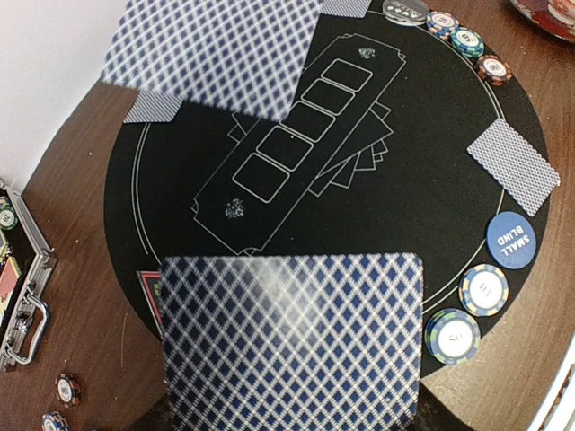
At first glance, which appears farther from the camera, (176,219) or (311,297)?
(176,219)

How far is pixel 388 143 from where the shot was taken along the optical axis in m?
0.253

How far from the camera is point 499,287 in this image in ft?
0.631

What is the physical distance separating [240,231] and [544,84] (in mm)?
373

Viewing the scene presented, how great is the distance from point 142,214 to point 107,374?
17.3 cm

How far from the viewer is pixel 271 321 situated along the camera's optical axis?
63 mm

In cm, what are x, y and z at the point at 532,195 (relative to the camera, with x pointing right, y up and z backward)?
(21.0, 2.6, -21.1)

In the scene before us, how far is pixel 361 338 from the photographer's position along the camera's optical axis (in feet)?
0.209

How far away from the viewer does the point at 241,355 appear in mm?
61

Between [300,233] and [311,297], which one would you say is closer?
[311,297]

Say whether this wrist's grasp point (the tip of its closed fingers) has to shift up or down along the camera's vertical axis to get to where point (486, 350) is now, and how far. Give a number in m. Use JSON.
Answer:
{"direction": "down", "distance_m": 0.045}

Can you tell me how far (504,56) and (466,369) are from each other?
34.0cm

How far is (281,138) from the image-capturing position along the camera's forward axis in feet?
0.903

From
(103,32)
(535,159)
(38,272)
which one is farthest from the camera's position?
(103,32)

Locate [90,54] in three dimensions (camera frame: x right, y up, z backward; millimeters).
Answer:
(-347, 288, -375)

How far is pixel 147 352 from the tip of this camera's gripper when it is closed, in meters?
0.213

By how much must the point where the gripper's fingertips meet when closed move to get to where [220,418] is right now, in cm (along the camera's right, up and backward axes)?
(-1.8, 0.8, 3.4)

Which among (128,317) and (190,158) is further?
(190,158)

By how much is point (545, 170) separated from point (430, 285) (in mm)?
163

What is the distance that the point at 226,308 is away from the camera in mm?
62

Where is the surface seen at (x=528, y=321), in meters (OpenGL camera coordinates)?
(0.189, -0.078, -0.186)

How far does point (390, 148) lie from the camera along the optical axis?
251 millimetres

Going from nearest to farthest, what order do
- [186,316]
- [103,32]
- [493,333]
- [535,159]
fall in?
[186,316] → [493,333] → [535,159] → [103,32]

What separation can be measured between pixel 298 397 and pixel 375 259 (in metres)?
0.036

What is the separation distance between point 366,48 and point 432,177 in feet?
0.563

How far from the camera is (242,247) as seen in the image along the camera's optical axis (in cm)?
25.1

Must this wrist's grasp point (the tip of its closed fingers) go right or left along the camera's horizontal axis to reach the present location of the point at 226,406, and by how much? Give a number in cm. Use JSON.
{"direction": "left", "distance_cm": 1.7}
